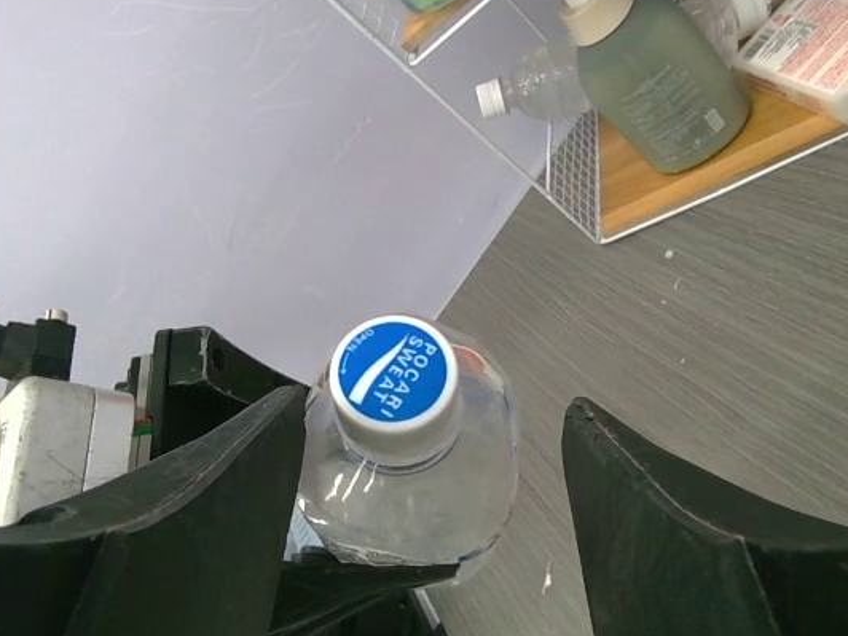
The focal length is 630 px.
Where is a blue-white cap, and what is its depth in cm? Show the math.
Location: (396, 364)
Endpoints: (393, 316), (393, 455)
Size in the image = 455 - 316 = 139 px
Physical size ~ 3.2 cm
Depth = focal length * physical size / size in the image = 630 * 3.2 / 139 = 14.5 cm
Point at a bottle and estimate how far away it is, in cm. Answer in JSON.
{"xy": [410, 467], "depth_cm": 15.8}
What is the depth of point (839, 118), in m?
0.416
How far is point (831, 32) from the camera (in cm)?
42.2
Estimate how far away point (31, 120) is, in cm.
53.3
